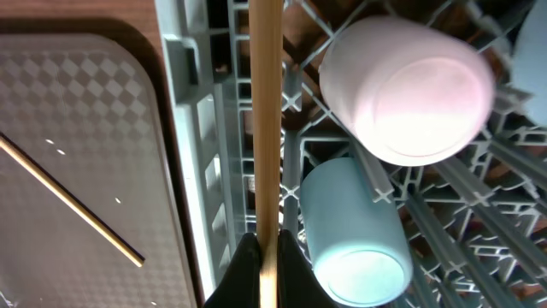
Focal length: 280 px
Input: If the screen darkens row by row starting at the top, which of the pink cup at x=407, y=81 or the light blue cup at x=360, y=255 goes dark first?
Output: The pink cup
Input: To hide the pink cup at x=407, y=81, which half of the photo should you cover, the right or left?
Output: Right
